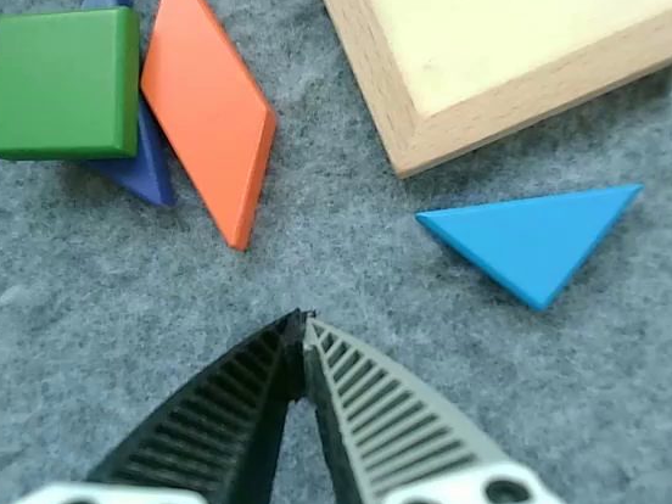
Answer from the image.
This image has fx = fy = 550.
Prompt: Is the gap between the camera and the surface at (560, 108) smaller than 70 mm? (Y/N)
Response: N

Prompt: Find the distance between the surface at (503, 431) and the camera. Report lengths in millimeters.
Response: 120 mm

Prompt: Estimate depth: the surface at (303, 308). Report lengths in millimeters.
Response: 130 mm

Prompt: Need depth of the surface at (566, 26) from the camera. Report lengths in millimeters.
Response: 119 mm

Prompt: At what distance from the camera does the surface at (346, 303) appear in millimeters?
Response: 128 mm

